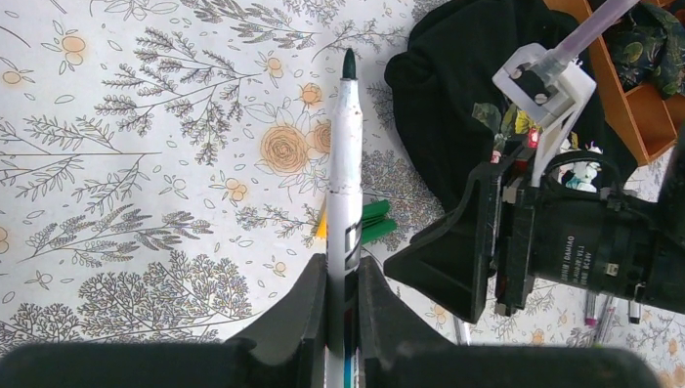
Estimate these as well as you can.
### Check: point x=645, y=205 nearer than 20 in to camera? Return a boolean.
true

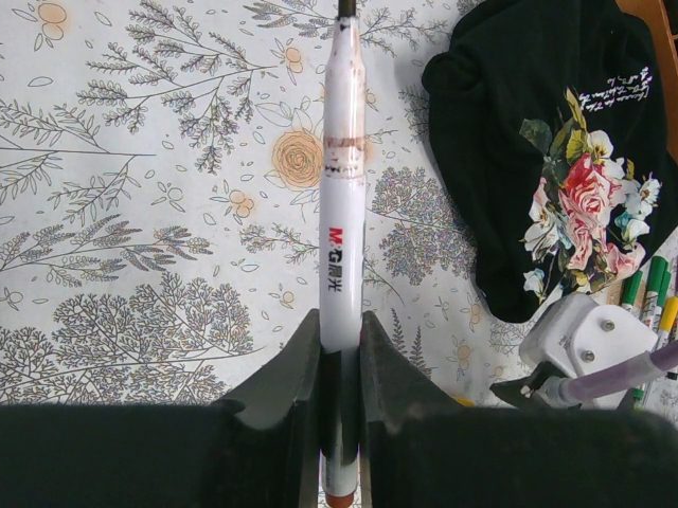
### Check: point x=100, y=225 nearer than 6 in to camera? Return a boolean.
false

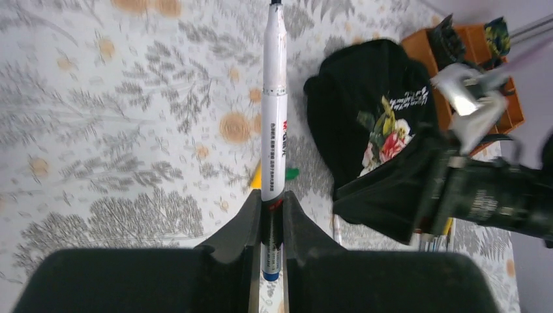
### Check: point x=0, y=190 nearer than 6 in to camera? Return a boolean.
false

